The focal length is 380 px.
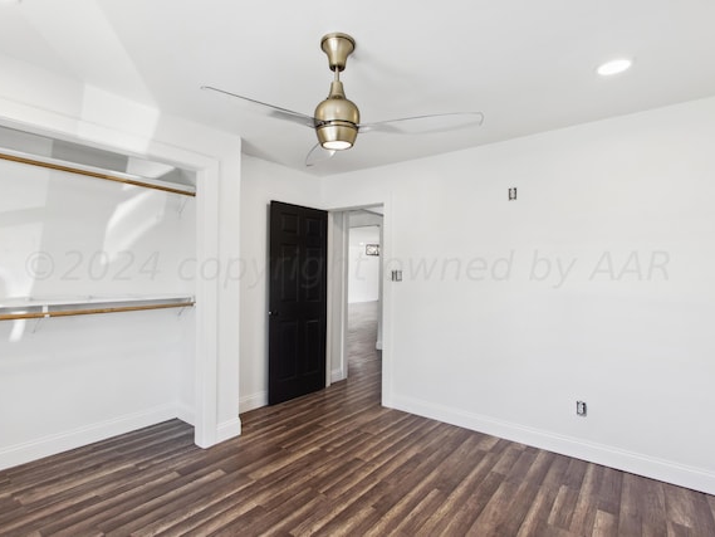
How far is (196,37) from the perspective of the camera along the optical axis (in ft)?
6.45

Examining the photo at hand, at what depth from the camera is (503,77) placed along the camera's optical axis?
2386mm

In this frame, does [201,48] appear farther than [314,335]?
No

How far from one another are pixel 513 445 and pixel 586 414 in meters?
0.64

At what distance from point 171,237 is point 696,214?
429cm

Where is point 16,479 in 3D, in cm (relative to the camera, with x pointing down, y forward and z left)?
(145, 255, 233)

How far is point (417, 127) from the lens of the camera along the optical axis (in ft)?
7.79

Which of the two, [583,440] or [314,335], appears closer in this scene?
[583,440]

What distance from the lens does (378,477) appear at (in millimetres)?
2752

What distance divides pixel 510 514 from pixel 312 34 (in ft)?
9.75

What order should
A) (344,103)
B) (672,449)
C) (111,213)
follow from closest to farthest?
(344,103), (672,449), (111,213)

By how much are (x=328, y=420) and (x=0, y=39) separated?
361cm

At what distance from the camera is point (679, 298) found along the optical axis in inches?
110

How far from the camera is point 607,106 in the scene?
2813mm

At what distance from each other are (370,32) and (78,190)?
2706 mm

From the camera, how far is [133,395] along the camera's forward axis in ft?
11.3

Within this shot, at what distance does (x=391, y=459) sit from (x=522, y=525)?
1020 mm

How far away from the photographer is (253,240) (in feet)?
13.4

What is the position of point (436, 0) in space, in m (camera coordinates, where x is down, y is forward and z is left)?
(-1.18, 1.70, -0.35)

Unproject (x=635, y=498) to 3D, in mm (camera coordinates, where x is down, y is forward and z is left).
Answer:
(1516, 2573, -1827)

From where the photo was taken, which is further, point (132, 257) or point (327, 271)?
point (327, 271)

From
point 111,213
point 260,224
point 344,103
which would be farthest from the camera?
point 260,224

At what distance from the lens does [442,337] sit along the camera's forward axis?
12.7ft
